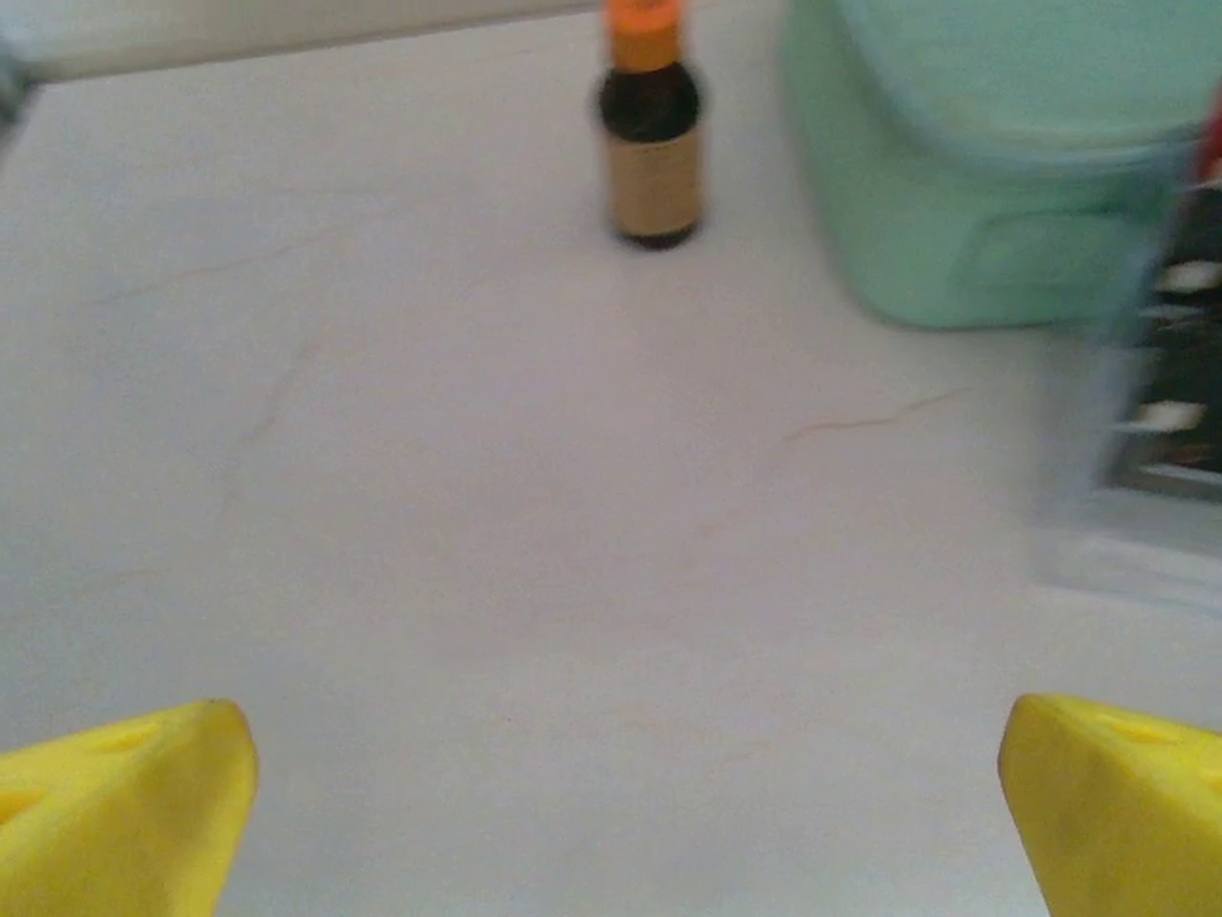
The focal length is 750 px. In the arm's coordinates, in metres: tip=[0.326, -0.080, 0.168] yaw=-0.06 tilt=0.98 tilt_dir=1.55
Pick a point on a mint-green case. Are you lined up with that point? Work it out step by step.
Mint-green case: pixel (986, 138)
Where the gripper would land if lowered vertically: (657, 830)
Error right in the image: about 0.110 m
Error up in the image: about 0.182 m
Image right, in the arm's axes = (cos(yaw), sin(yaw)) = (cos(-0.06), sin(-0.06)) = (0.998, -0.060)
Image up, in the arm's axes = (-sin(yaw), cos(yaw)) = (0.060, 0.998)
Move = error right * image right + error up * image up = 0.110 * (0.998, -0.060) + 0.182 * (0.060, 0.998) = (0.121, 0.175) m
Target = tip + move = (0.326, -0.080) + (0.121, 0.175) = (0.447, 0.095) m
Distance to move = sqrt(0.121^2 + 0.175^2) = 0.213 m
Lined up (within 0.02 m)? 0.213 >= 0.02, so no
